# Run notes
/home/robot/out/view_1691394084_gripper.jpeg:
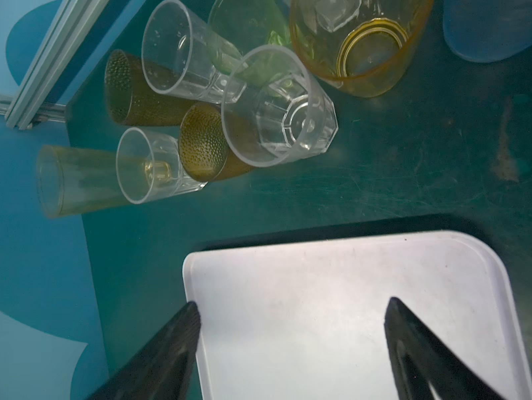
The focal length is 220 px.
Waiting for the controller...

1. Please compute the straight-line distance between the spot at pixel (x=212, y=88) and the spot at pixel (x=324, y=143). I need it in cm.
14.1
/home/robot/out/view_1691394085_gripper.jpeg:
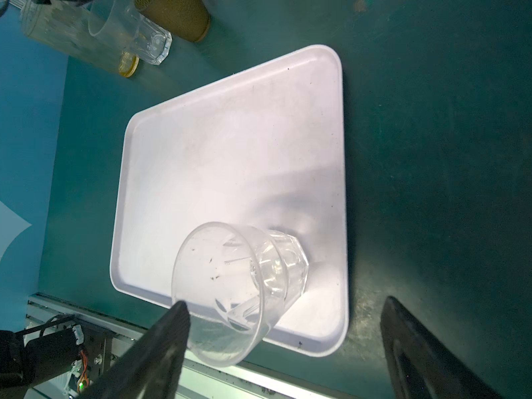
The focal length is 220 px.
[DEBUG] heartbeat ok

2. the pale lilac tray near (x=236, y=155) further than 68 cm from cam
No
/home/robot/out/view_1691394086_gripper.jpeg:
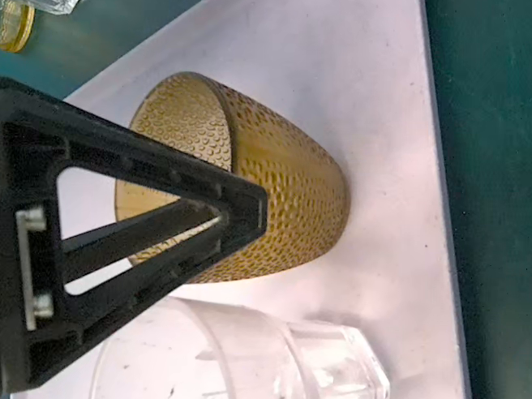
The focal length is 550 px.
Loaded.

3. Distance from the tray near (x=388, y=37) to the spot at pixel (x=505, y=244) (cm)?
10.2
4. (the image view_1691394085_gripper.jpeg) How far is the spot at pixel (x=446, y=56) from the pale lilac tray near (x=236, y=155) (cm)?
22.0
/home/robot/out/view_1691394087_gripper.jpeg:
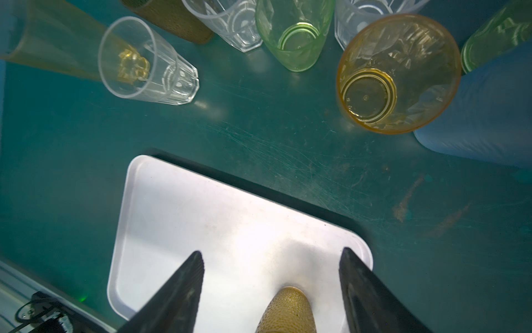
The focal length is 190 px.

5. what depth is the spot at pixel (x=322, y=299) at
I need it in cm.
24.8
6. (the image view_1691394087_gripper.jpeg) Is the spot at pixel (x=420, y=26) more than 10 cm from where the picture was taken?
Yes
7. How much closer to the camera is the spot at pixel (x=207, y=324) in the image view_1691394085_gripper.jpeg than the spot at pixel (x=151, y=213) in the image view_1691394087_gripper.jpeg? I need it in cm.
13.7
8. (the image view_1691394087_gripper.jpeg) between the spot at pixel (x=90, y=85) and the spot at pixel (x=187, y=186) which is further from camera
spot at pixel (x=90, y=85)
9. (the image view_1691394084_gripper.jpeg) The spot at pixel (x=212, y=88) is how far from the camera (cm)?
25.4
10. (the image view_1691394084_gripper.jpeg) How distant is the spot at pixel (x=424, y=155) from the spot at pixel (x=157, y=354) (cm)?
21.7
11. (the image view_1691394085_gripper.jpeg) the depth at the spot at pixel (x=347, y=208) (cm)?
20.0
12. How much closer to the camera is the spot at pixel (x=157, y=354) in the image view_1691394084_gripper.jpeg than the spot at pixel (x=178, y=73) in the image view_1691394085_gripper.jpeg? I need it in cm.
28.9
